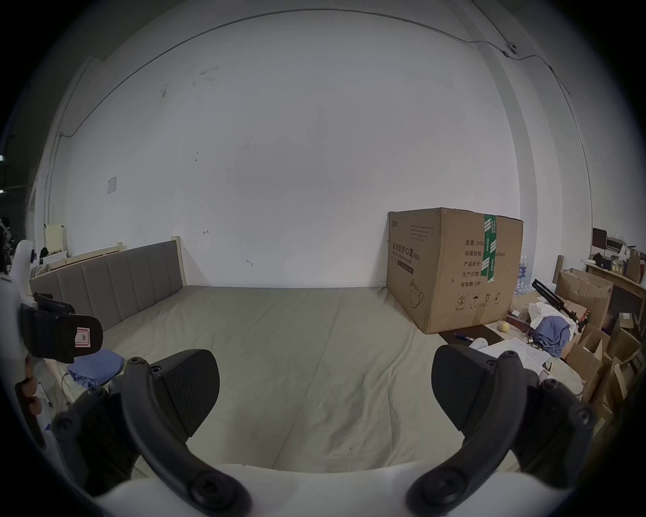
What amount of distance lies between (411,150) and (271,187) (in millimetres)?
967

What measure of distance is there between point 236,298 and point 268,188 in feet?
2.33

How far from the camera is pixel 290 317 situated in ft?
2.74

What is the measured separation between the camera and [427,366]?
48.1 centimetres

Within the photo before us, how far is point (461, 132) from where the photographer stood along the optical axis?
39.42 inches

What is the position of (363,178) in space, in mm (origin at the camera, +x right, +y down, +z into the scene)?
(256, -504, 1125)

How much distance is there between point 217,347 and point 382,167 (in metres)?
1.30

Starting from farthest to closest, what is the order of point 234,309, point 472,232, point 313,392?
1. point 234,309
2. point 472,232
3. point 313,392

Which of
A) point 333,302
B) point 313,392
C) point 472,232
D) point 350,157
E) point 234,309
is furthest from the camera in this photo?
point 350,157

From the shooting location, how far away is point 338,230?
47.01 inches

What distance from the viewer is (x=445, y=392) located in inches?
2.42

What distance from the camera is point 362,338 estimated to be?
0.67m

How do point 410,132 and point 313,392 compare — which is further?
point 410,132

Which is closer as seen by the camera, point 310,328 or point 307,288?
point 310,328

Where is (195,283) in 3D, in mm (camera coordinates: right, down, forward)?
(-983, 191, 1268)

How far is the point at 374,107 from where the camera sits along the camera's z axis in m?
1.01

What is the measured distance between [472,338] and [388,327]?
0.36m

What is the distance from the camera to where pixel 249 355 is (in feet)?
1.84

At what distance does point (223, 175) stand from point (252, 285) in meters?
0.79

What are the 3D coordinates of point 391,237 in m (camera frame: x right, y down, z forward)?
(0.428, -0.133, 1.138)

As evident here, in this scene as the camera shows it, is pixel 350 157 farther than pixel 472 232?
Yes

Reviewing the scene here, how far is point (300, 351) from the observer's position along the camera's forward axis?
59.7 centimetres

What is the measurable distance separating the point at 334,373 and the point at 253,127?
1.44 meters
